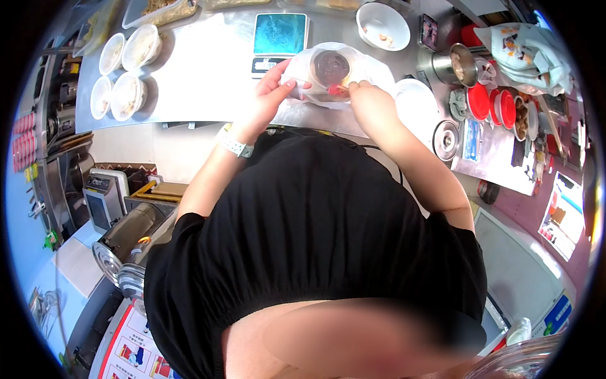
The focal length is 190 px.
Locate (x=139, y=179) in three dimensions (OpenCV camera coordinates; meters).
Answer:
(-1.559, -0.112, 1.382)

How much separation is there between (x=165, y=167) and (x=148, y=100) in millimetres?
984

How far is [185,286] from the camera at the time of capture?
14.2cm

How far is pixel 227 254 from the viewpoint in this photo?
17.2 centimetres

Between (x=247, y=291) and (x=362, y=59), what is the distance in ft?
1.491

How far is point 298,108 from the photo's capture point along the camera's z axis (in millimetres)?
512

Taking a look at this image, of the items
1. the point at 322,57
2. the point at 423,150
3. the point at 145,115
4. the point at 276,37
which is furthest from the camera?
the point at 145,115

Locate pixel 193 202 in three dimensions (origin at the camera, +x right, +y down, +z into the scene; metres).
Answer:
(-0.202, 0.021, 0.322)

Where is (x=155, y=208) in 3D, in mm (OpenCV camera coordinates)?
(-936, 108, 978)

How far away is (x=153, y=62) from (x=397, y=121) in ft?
2.411

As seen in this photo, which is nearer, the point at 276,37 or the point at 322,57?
the point at 322,57

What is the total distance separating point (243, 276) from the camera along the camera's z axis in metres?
0.157

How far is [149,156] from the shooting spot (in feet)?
4.003

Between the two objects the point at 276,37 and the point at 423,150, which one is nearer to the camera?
the point at 423,150

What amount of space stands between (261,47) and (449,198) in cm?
54.8

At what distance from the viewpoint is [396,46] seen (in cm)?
42.1

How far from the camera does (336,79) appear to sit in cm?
37.6

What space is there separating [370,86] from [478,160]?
0.661 metres

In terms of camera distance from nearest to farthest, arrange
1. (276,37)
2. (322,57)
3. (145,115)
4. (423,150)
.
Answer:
(423,150) < (322,57) < (276,37) < (145,115)

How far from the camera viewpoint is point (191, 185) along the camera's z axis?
32.7 cm

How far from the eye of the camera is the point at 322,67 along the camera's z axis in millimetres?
361

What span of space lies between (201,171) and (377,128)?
1.029 feet

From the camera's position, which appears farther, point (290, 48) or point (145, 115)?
point (145, 115)
